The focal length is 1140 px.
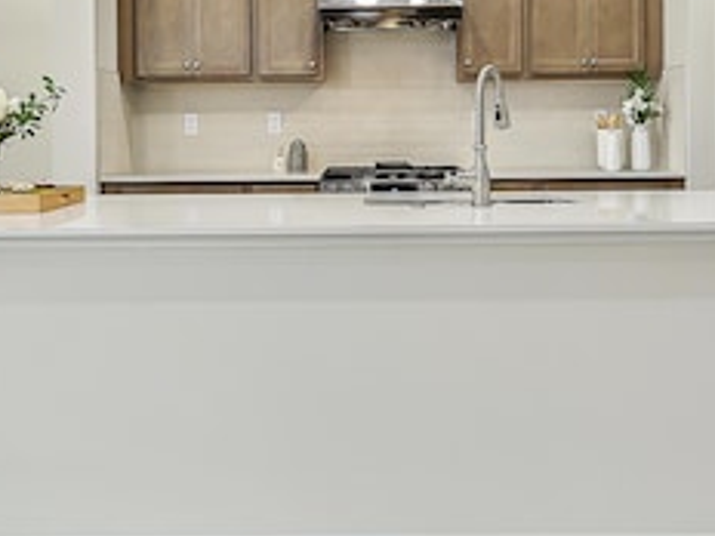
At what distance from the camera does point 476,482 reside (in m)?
2.85

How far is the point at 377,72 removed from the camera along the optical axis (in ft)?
18.8

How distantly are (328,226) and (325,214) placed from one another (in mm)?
248

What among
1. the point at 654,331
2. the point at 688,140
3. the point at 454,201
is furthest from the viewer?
the point at 688,140

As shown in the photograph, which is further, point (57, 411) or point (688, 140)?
point (688, 140)

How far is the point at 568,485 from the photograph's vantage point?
2828 millimetres

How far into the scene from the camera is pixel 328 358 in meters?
2.83

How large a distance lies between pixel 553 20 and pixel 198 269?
3090mm

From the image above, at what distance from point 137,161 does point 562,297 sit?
3439mm

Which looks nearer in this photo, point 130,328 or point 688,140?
point 130,328

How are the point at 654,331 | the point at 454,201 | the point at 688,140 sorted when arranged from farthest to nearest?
the point at 688,140 > the point at 454,201 > the point at 654,331

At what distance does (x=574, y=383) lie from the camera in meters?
2.81

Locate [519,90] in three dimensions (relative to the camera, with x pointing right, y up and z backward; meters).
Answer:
(0.82, 0.90, -5.67)

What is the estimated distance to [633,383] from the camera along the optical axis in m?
2.80

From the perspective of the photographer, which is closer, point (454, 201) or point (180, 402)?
point (180, 402)

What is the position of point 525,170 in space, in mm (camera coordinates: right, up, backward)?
(826, 480, -5506)

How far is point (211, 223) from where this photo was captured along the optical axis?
275 cm

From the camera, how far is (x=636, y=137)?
5.34m

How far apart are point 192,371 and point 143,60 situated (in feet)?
9.72

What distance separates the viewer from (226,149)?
5.80m

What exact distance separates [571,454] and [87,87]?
3.13 m

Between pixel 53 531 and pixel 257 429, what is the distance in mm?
561

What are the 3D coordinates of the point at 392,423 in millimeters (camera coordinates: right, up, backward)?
(91, -377, -2842)
